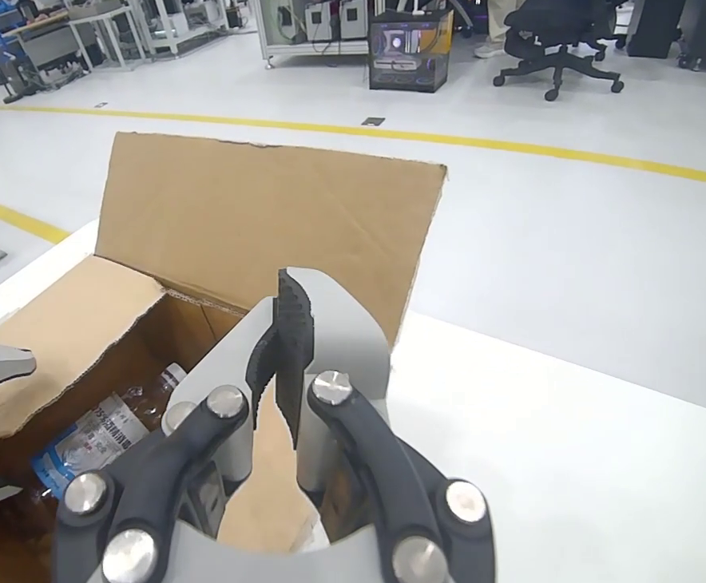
<question>Which is nearer in depth, the spot at (3, 458) or the spot at (638, 262)? Format: JSON</question>
<answer>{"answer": "spot at (3, 458)"}</answer>
<question>Which is nearer in depth, the spot at (418, 277) or the spot at (533, 2)? Format: JSON</question>
<answer>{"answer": "spot at (418, 277)"}</answer>
<question>Which is nearer in depth, the spot at (366, 533) or the spot at (578, 136)? Format: JSON</question>
<answer>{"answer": "spot at (366, 533)"}</answer>
